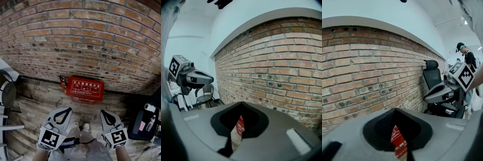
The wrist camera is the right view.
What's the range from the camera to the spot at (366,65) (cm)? 38.0
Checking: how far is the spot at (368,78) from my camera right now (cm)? 40.4
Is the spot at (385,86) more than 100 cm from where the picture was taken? No.
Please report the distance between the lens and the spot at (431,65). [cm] 84.8
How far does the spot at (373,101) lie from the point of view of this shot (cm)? 43.2
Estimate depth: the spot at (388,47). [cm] 51.5
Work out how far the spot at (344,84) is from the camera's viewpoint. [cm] 27.5
